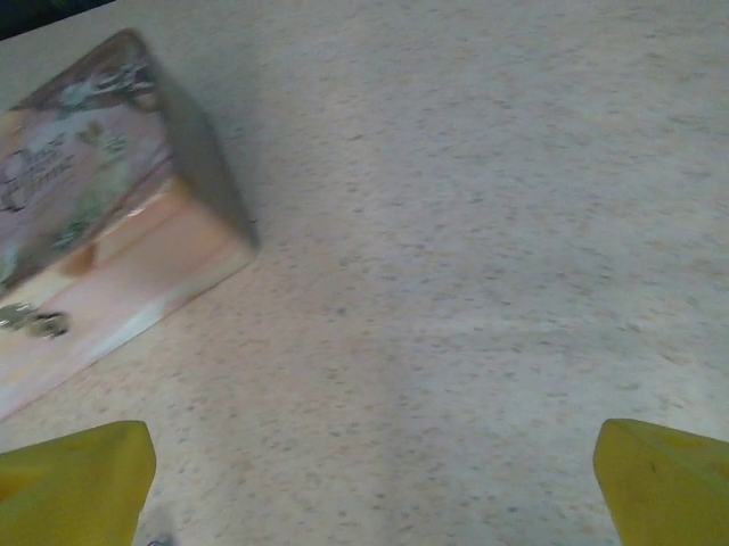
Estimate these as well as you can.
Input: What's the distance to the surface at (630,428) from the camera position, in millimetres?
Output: Approx. 83 millimetres.
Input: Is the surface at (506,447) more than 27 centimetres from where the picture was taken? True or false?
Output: False.
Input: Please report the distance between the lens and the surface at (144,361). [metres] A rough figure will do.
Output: Approx. 0.30 metres.
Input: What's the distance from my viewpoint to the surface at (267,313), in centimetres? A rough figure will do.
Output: Approx. 28 centimetres.
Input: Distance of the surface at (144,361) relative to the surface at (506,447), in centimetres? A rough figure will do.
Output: Approx. 23 centimetres.
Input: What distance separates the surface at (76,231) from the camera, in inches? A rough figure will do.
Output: Approx. 9 inches.
